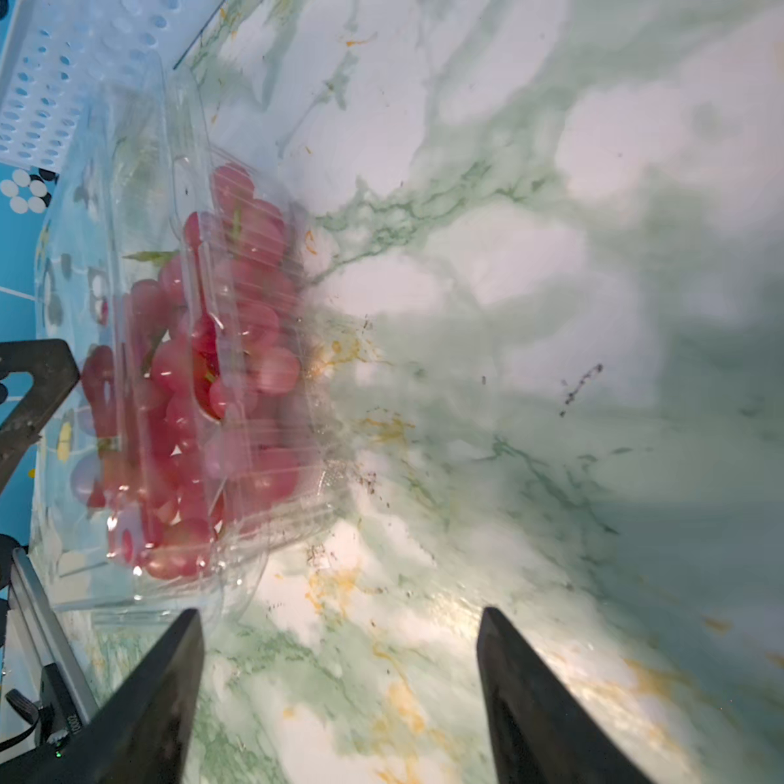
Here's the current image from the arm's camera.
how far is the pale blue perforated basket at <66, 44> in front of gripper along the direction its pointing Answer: I'd say 9.6 in.
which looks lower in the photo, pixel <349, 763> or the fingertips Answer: In the photo, pixel <349, 763> appears lower than the fingertips.
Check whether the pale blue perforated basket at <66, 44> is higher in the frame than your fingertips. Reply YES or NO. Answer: YES.
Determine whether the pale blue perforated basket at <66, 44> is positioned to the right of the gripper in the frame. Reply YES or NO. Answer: NO
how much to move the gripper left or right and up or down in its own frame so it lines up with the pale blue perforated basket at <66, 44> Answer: Move 6.1 in left and 5.5 in up.
